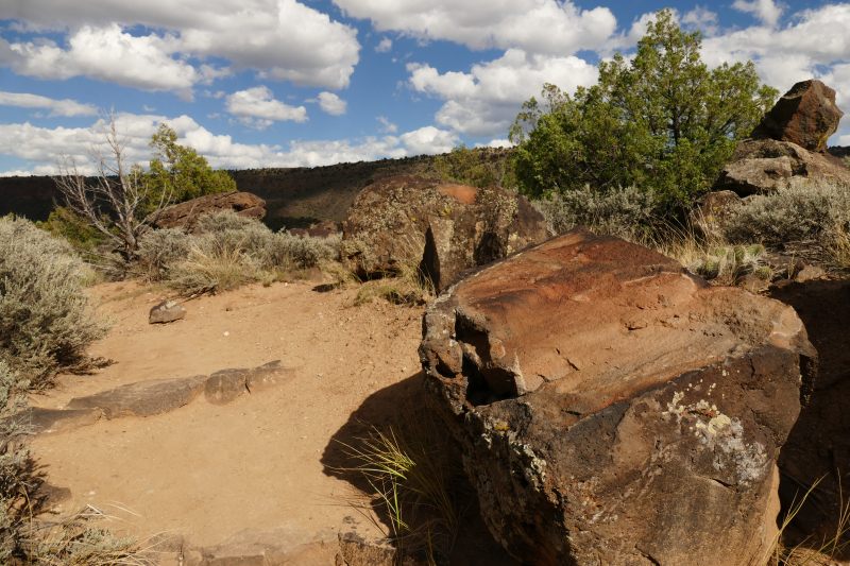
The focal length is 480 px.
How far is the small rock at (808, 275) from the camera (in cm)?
437.1
